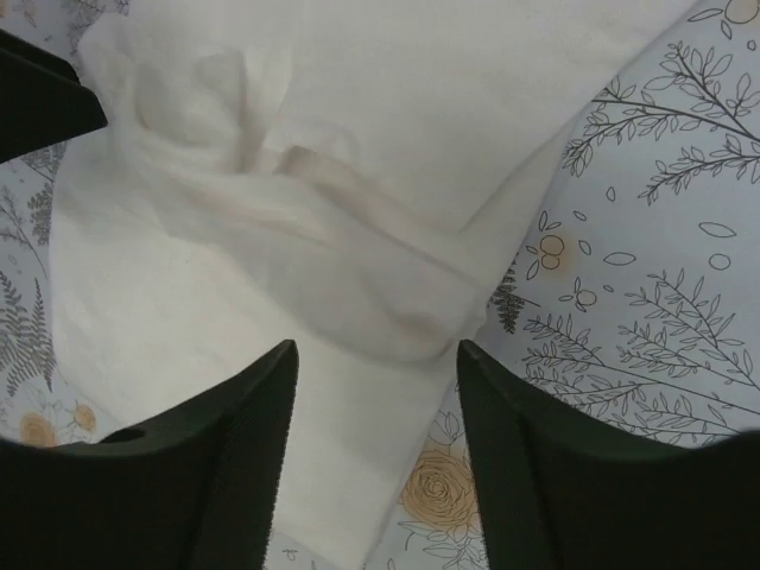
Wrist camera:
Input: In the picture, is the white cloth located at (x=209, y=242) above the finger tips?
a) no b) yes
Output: b
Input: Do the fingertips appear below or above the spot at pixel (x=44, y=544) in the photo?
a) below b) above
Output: b
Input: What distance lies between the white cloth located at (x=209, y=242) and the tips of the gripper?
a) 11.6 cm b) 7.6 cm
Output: a
